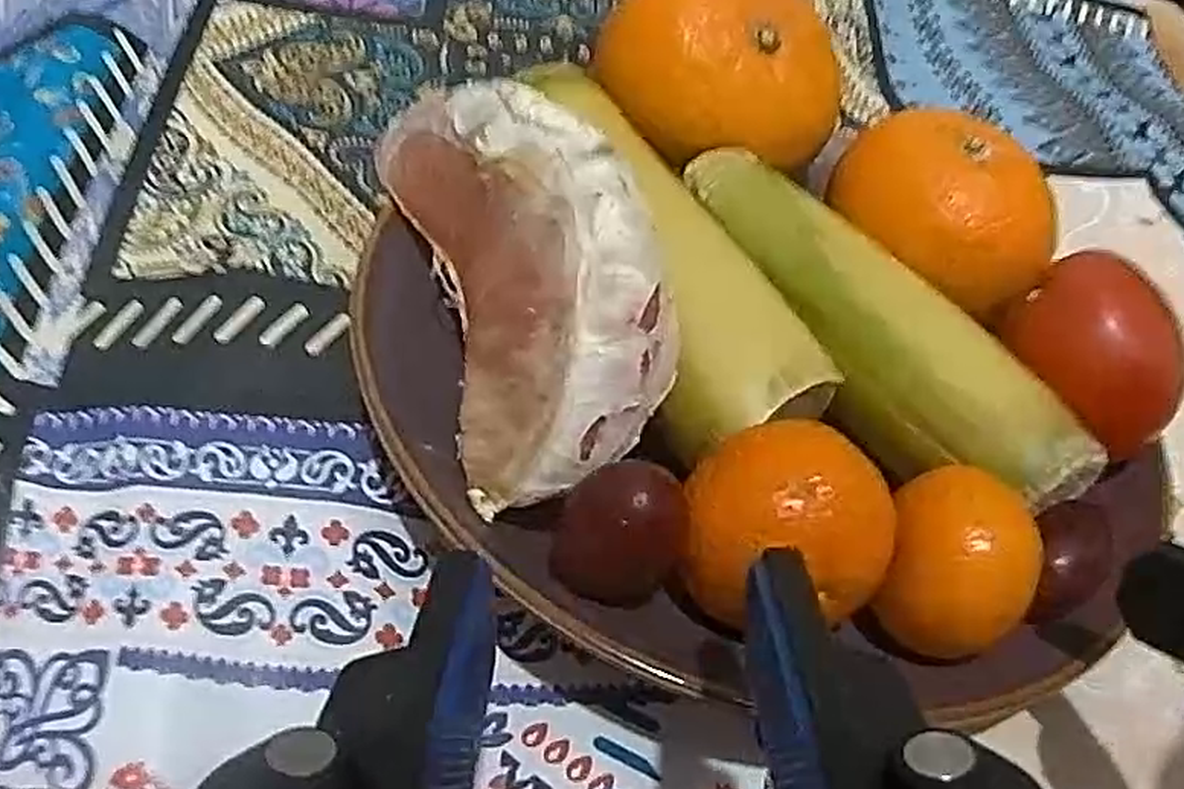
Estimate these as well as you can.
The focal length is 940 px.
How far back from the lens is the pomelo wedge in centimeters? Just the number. 15.9
